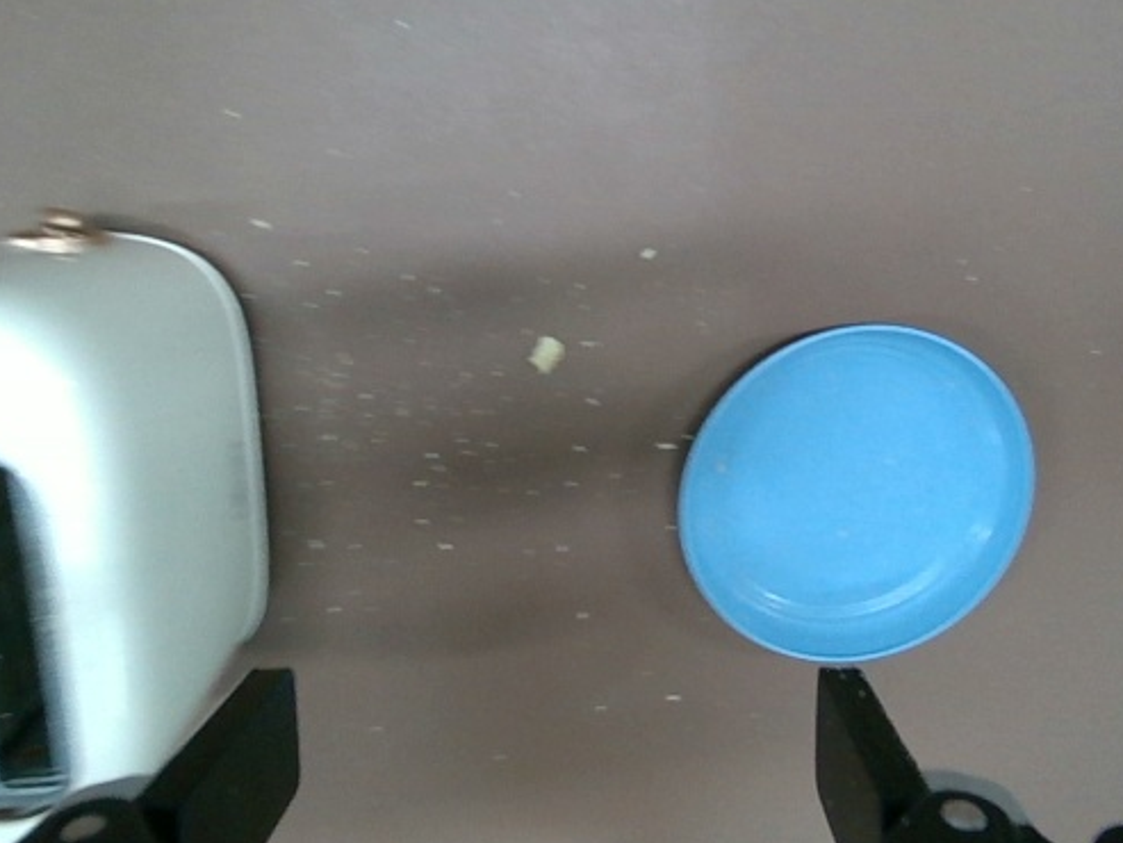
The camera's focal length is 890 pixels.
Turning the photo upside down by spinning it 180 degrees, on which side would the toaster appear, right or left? Right
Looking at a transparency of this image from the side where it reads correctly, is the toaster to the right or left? Left
